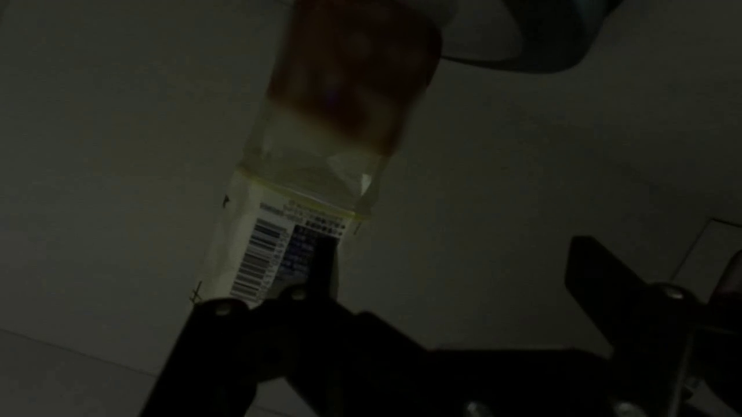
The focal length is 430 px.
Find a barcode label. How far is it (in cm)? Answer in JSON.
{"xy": [261, 256], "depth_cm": 17.0}
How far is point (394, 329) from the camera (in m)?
0.09
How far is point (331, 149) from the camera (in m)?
0.18
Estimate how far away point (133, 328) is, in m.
0.38
